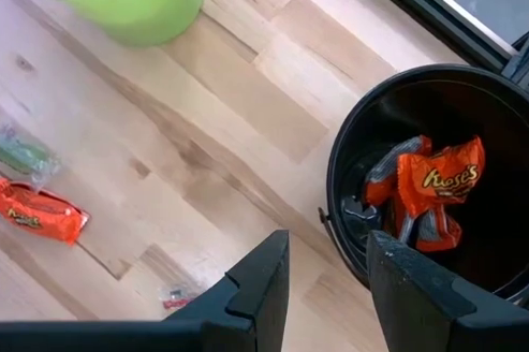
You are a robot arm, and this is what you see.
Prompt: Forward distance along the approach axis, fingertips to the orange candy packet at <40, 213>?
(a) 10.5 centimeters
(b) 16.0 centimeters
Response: b

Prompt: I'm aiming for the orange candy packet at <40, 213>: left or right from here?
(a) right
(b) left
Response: b

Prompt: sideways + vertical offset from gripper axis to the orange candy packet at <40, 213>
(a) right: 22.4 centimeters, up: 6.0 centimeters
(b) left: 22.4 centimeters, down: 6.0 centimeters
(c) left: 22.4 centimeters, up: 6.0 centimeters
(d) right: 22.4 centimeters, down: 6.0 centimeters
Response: b

